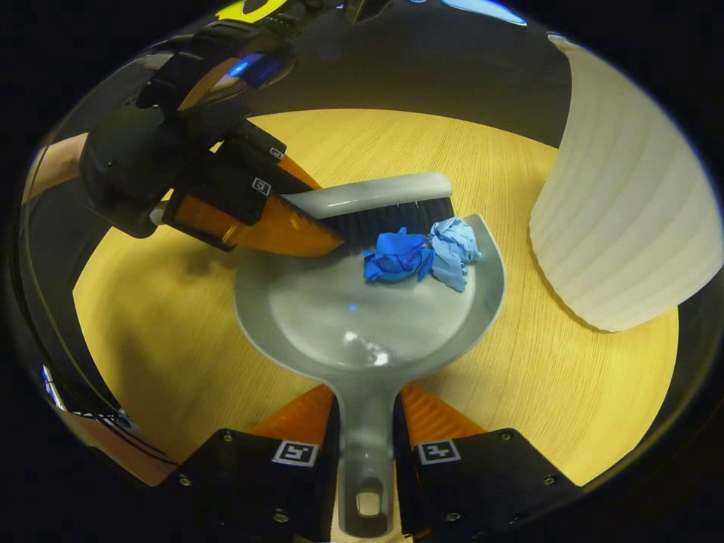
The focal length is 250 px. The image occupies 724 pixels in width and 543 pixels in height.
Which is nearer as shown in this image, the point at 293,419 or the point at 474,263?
the point at 293,419

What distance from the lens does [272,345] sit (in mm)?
147

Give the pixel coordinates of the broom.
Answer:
(369,196)

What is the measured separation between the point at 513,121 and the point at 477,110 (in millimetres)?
82

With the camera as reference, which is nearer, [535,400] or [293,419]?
[293,419]

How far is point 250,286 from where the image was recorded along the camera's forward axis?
0.168 m

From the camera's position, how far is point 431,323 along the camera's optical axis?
0.167 meters

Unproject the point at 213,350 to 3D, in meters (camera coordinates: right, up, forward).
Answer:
(-0.161, -0.096, 0.213)

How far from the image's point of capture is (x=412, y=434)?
8.1 cm

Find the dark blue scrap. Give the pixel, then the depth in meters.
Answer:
[397,257], 0.176 meters

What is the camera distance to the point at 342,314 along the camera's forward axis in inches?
7.08

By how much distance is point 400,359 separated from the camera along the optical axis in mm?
157

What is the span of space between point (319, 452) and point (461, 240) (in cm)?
17.9

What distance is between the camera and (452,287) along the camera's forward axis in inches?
6.91

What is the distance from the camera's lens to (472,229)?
7.25 inches

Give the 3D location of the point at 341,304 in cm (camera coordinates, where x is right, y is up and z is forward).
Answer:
(-1.6, -2.9, 18.4)

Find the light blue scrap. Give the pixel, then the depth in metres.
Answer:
(455, 240), 0.176 metres

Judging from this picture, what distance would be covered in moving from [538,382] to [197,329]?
1.196 ft

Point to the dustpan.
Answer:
(348,316)

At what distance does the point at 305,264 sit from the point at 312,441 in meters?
0.153

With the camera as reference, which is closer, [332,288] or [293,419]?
[293,419]
